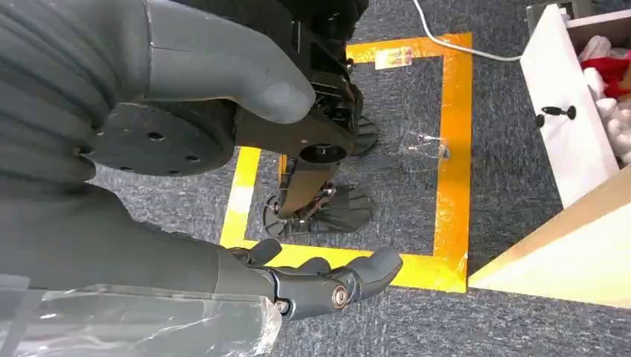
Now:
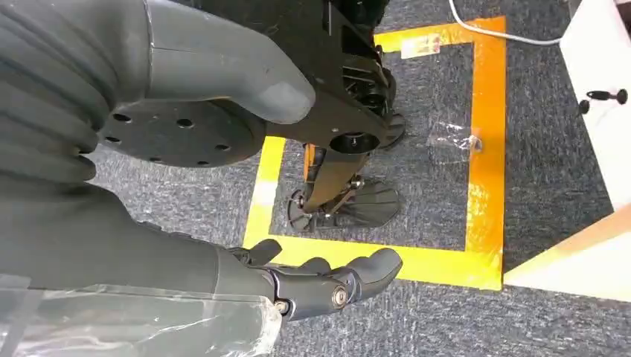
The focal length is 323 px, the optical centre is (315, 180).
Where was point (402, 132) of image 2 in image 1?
[374, 141]
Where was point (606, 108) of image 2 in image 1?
[559, 122]
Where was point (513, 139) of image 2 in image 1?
[478, 149]
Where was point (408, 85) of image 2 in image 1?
[381, 96]
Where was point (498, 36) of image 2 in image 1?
[465, 51]
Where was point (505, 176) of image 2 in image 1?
[471, 184]
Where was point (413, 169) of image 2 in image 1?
[385, 177]
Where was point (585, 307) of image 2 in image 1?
[540, 307]
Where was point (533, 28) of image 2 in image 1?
[496, 45]
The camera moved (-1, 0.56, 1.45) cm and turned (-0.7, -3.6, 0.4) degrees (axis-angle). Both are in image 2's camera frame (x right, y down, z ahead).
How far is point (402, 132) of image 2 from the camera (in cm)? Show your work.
Same point in image 1: (374, 141)
Lens distortion: small
Without the rotation = (374, 141) rotated by (0.7, 3.6, -0.4) degrees = (395, 136)
Parallax in x = 395 − 402 = -7 px, too small to triangulate
Depth ≈ 70.3 cm
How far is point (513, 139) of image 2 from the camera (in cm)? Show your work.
Same point in image 1: (478, 149)
Lens distortion: small
Without the rotation = (478, 149) rotated by (0.7, 3.6, -0.4) degrees = (504, 143)
Parallax in x = 504 − 513 = -9 px, too small to triangulate
Depth ≈ 62.2 cm
